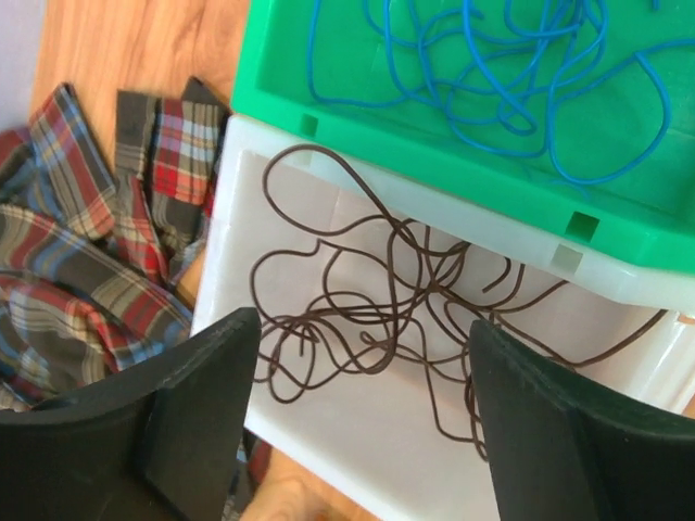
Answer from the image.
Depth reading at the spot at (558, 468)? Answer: Estimated at 7.9 centimeters.
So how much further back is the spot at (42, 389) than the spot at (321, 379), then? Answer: Close to 13.4 centimeters.
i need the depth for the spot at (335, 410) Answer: 19.7 centimeters or so.
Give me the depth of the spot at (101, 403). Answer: Its depth is about 7.5 centimeters.
